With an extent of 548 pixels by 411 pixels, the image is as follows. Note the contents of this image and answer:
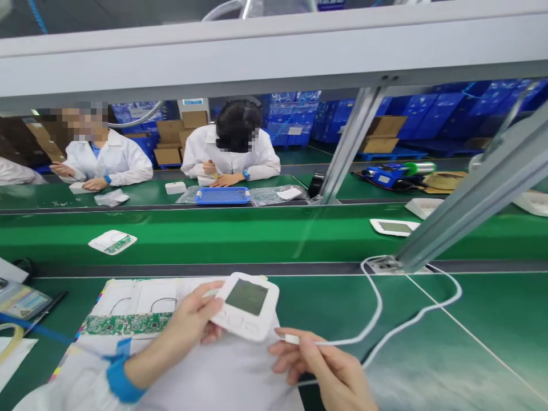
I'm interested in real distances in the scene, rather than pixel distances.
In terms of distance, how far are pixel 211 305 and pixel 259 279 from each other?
0.118 meters

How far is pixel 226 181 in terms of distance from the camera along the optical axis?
0.871 metres

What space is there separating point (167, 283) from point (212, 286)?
129mm

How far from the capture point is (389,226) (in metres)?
0.678

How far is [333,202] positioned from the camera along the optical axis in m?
0.783

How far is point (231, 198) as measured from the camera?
72.2 centimetres

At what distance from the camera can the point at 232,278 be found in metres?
0.340

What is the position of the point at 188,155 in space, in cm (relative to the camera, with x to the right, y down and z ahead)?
(-43.5, -34.7, 85.9)

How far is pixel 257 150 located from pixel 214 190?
387mm

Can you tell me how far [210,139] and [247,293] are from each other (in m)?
0.899

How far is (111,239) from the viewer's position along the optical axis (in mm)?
435

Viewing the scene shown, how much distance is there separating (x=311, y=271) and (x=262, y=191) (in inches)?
17.91

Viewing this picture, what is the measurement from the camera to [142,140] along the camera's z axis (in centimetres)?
269.0

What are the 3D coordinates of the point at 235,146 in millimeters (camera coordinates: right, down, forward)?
(-150, -302, 695)

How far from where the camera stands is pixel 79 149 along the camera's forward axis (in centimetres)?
73.1

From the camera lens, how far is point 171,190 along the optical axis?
744 mm

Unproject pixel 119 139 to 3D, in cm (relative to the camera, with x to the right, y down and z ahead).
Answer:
(-81.6, -47.9, 79.1)
